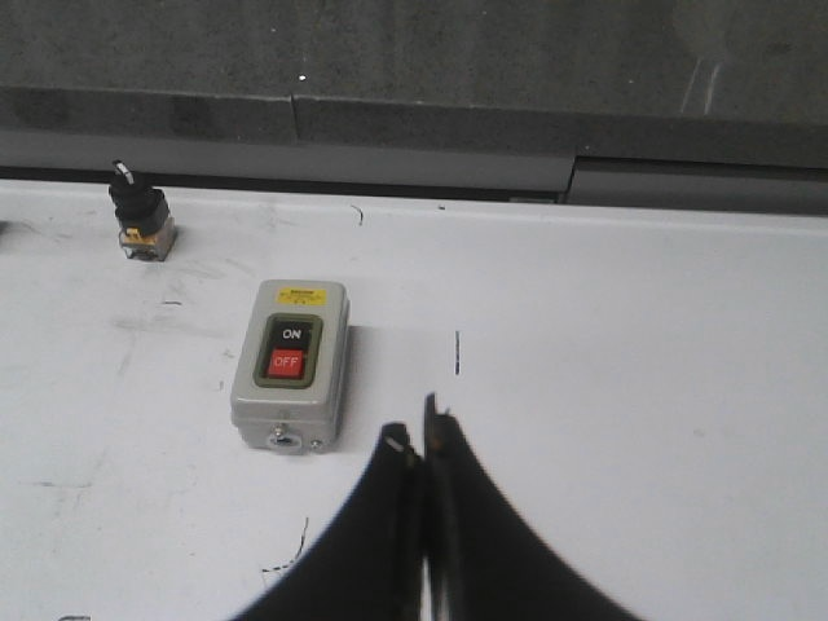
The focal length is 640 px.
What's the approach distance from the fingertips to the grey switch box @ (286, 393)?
Approximately 0.208 meters
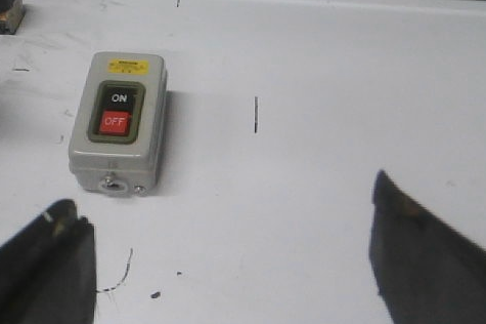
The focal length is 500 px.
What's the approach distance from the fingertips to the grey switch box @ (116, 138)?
Approximately 0.204 meters
